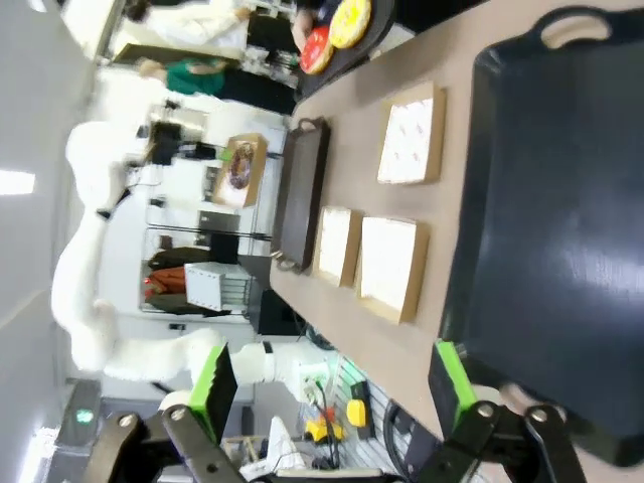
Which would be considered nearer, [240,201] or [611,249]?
[611,249]

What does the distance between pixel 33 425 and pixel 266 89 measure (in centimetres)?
385.0

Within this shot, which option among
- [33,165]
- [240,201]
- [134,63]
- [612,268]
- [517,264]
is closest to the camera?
[612,268]

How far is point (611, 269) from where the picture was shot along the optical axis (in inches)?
9.75

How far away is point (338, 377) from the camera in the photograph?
0.974 m

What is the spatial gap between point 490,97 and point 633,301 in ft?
0.931

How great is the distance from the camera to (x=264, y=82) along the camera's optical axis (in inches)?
105.86

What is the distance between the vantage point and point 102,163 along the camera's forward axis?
61.3 centimetres

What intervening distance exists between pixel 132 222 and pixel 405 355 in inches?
160.89

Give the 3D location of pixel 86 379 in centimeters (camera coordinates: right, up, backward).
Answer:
(-310.5, -170.2, -386.8)

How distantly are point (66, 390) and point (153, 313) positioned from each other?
1655 millimetres

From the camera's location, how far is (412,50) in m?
0.554

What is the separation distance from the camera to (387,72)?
0.621 m

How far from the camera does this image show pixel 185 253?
12.492ft

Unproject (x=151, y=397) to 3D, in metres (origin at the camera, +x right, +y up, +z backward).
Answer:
(-2.236, -1.930, -4.134)

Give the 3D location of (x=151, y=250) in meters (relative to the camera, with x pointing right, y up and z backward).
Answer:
(-2.015, -0.001, -3.974)

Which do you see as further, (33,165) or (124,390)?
(124,390)

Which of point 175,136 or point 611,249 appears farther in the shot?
point 175,136

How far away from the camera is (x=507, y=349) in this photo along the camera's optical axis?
0.345m

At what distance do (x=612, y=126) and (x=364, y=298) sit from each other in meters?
0.449

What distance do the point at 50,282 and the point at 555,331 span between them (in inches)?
170.45

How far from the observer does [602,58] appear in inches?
9.64

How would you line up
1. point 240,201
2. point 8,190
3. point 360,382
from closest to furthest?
point 240,201
point 360,382
point 8,190
